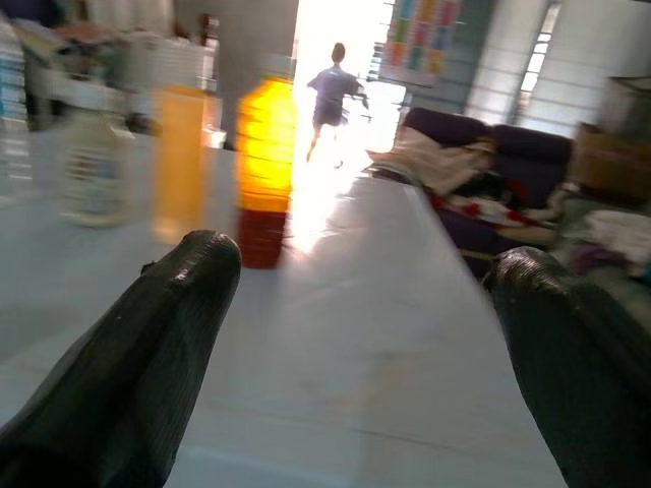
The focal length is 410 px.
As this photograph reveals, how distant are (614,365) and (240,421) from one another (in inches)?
8.27

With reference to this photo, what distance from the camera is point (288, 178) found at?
387 millimetres

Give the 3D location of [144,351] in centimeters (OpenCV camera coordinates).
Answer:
(-2.6, 1.6, 6.0)

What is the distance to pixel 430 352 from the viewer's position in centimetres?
33.1

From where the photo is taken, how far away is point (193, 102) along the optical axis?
0.38 meters

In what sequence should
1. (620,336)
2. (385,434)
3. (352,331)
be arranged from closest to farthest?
1. (620,336)
2. (385,434)
3. (352,331)

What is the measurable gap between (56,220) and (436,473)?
0.43 m

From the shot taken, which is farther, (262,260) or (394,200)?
(394,200)

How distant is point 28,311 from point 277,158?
0.23m

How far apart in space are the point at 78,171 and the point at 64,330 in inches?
7.41

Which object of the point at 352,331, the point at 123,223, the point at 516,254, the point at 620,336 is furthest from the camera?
the point at 123,223

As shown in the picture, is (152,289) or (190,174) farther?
(190,174)

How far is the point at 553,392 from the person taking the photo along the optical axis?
7.5 cm

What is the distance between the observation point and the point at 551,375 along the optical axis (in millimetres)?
75

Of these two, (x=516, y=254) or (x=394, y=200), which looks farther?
(x=394, y=200)

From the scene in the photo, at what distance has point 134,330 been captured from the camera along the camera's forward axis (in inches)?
2.41

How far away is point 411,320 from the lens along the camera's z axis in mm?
376

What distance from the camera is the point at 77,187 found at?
1.319ft

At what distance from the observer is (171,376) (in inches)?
2.59

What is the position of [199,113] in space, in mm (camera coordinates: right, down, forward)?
(-118, -119, 385)

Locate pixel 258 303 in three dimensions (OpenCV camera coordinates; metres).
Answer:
(-0.058, 0.056, 0.357)

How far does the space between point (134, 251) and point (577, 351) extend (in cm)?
40.0

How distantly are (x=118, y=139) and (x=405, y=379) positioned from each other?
0.34 m
